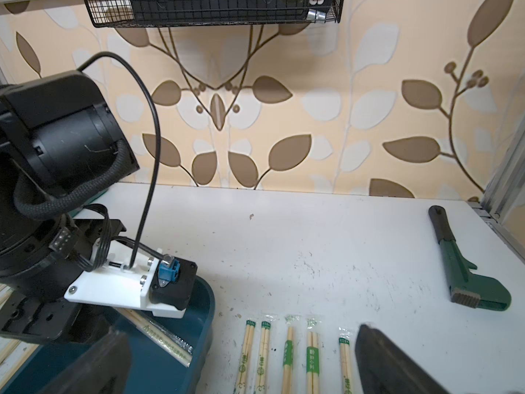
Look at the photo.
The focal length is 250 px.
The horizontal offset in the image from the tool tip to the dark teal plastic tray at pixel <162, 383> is 0.086 metres left.
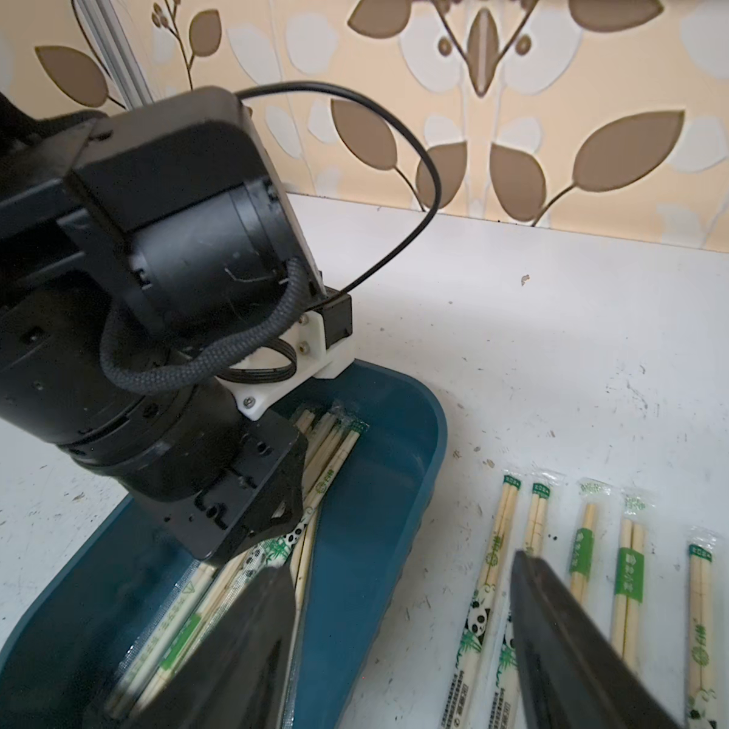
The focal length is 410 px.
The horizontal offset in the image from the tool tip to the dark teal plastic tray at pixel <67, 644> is 0.180 metres left.
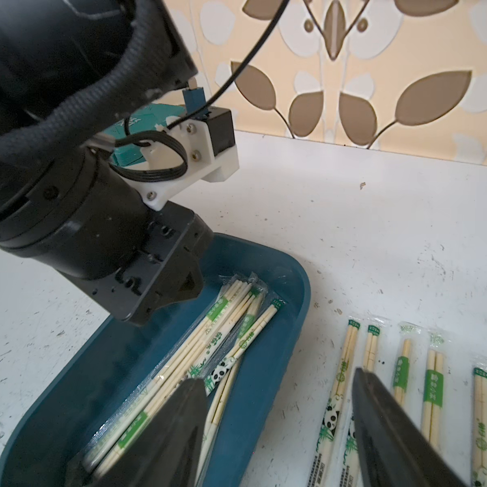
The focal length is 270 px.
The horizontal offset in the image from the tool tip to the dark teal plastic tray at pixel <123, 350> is 0.151 metres left.
